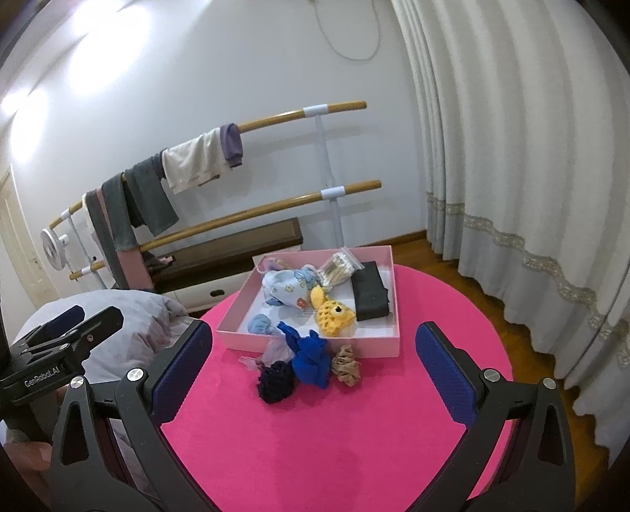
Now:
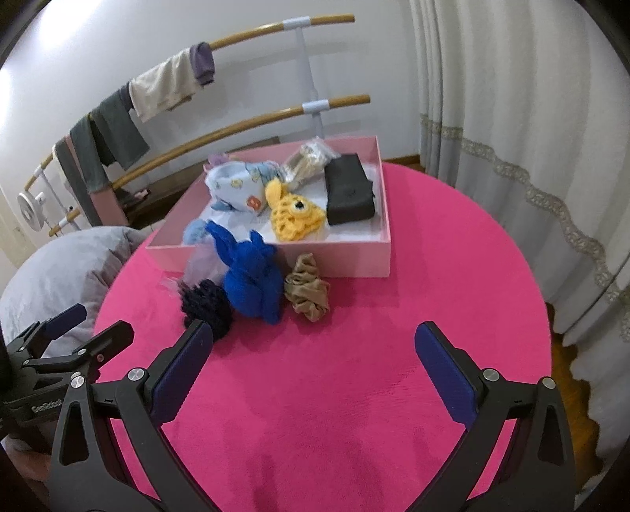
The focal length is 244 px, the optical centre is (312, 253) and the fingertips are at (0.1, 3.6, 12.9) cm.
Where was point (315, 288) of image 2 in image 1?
[352, 366]
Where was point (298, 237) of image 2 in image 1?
[337, 330]
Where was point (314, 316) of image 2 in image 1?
[351, 382]
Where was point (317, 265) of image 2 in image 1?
[353, 352]
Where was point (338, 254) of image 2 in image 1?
[366, 345]
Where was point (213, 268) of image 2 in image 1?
[284, 353]
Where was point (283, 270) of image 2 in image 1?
[331, 355]
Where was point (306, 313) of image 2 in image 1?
[346, 381]
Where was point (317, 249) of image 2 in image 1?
[353, 342]
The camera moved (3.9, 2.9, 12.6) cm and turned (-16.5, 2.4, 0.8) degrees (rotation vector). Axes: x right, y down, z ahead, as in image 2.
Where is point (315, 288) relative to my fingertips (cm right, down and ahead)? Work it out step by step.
Match in image 1: (352, 366)
Lens distortion: too large to triangulate
Depth ≈ 20.4 cm
Right of the camera = (x - centre x) · depth / focal length = (315 - 312) · 20.4 / 244 = 0.3 cm
Down from the camera = (y - centre y) · depth / focal length = (288 - 253) · 20.4 / 244 = 2.9 cm
Offset = (right, down, depth) - fingertips = (0.3, 2.9, 20.4) - (0.1, 3.6, 12.9) = (0.2, -0.7, 7.5) cm
Between the fingers? no
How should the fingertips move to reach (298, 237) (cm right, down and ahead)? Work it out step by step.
Match in image 1: (337, 330)
Lens distortion: too large to triangulate
Depth ≈ 27.0 cm
Right of the camera = (x - centre x) · depth / focal length = (298 - 312) · 27.0 / 244 = -1.5 cm
Down from the camera = (y - centre y) · depth / focal length = (237 - 253) · 27.0 / 244 = -1.8 cm
Offset = (right, down, depth) - fingertips = (-1.5, -1.8, 27.0) - (0.1, 3.6, 12.9) = (-1.6, -5.4, 14.1) cm
Between the fingers? no
